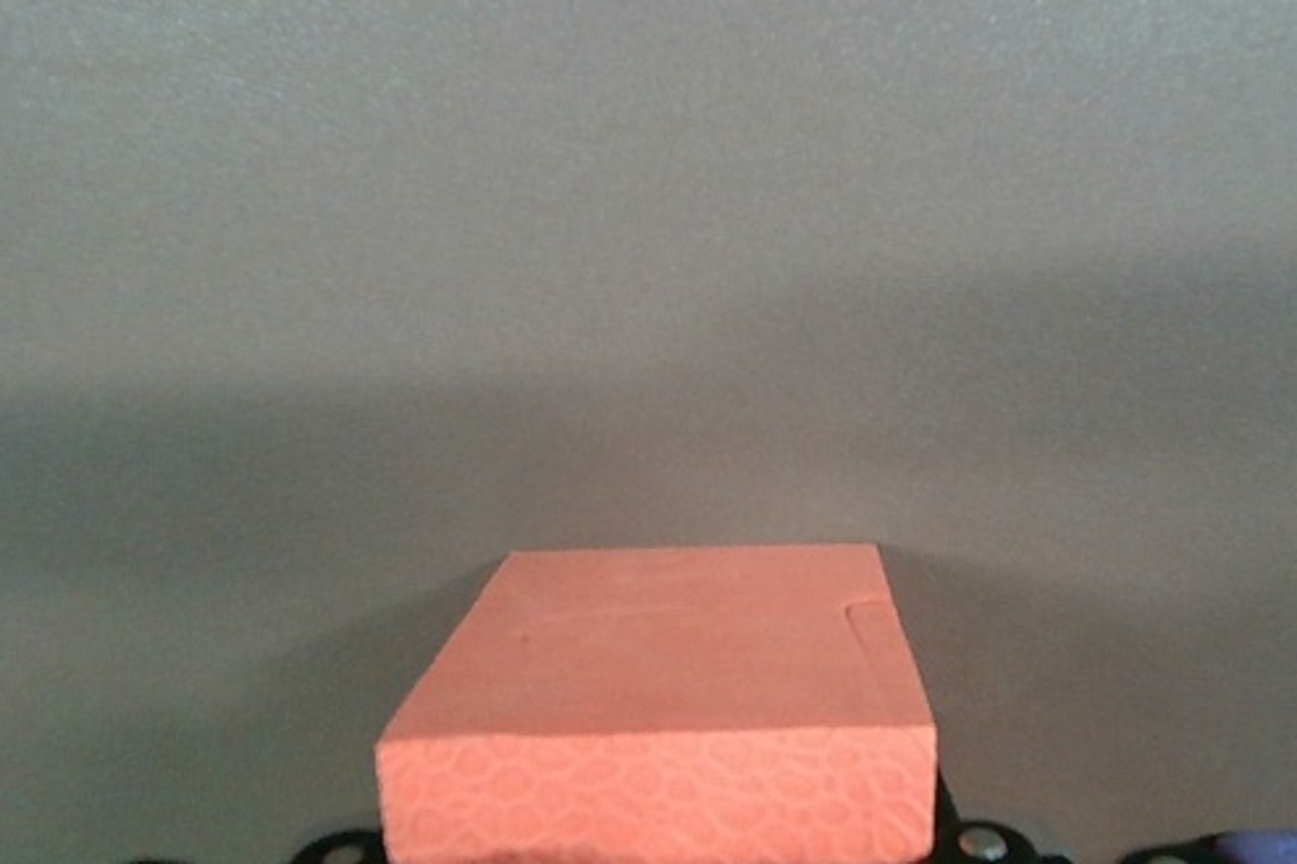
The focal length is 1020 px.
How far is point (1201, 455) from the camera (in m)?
0.165
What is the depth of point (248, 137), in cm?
15.2
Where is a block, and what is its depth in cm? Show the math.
Location: (660, 757)
Endpoints: (379, 778), (935, 767)
Size in the image = sqrt((935 - 379)^2 + (778 - 767)^2) = 556 px
Actual size ≈ 5.8 cm
Depth = focal length * actual size / size in the image = 1020 * 5.8 / 556 = 10.6 cm
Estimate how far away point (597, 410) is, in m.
0.160
